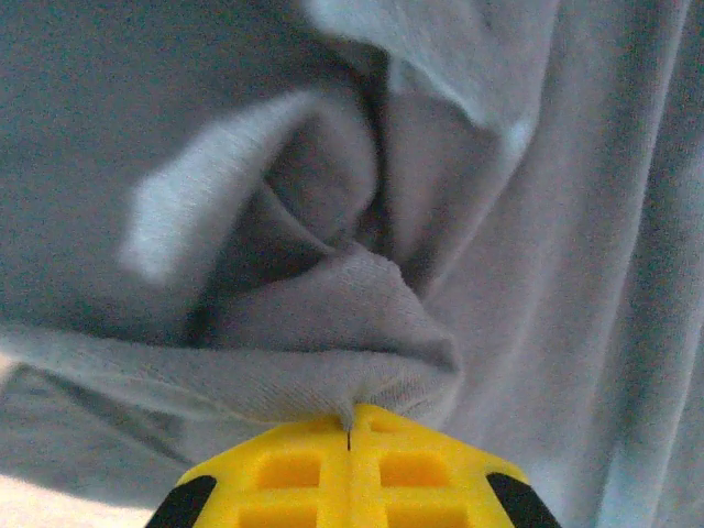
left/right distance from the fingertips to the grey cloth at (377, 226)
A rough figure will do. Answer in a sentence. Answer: The lateral offset of the grey cloth at (377, 226) from the gripper fingertips is 7 mm to the right.
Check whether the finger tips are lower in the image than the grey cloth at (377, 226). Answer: Yes.
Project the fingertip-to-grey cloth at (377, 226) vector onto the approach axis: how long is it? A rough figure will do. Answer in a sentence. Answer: To be level with the grey cloth at (377, 226), the gripper must still advance 33 mm.
